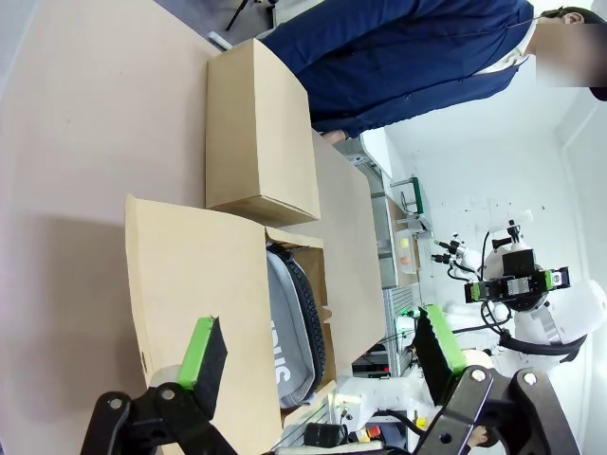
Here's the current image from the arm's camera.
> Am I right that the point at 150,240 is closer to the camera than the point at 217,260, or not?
yes
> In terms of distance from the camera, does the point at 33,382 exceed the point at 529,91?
no
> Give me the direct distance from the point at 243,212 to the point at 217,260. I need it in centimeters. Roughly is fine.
approx. 17 centimetres
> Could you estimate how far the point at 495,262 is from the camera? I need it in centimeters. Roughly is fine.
approx. 48 centimetres
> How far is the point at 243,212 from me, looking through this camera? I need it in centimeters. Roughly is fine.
approx. 46 centimetres
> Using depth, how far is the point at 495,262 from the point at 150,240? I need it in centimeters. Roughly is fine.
approx. 48 centimetres
